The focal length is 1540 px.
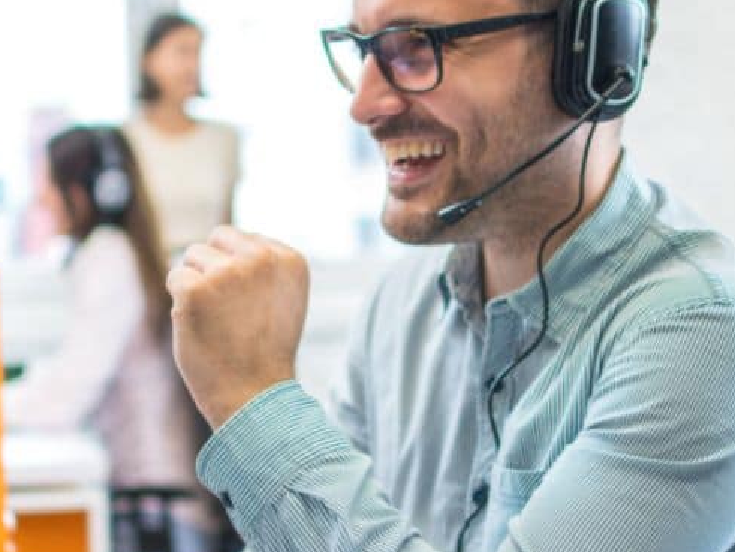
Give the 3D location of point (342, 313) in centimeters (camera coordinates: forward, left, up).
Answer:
(472, 8, -12)

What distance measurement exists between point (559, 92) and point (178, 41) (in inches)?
125

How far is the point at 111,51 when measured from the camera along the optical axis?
461 centimetres

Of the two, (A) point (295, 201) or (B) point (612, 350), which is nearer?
(B) point (612, 350)

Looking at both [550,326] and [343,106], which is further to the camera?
[343,106]

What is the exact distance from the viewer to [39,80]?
4.54 m

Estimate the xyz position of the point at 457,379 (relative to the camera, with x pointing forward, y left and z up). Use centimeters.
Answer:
(123, -7, -8)

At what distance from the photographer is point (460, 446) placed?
119cm

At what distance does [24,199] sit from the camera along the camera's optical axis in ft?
15.0

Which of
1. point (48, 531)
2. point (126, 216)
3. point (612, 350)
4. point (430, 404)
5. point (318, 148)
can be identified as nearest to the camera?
point (612, 350)

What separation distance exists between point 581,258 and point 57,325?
3.53 meters

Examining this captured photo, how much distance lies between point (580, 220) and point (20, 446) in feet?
7.50

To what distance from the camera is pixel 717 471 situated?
936mm

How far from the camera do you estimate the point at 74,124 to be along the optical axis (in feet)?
14.0

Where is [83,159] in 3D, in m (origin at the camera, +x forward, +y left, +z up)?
(3.98, 0.74, 0.30)

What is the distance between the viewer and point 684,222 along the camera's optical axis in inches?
45.1

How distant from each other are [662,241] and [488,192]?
0.44 feet

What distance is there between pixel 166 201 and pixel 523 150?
9.56 feet

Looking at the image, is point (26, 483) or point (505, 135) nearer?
point (505, 135)

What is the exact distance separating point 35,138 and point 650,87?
1917mm

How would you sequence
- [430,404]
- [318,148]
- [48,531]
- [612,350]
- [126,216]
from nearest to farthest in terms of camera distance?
[612,350], [430,404], [48,531], [126,216], [318,148]

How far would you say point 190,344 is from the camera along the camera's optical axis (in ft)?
3.15

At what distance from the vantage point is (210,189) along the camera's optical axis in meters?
4.11
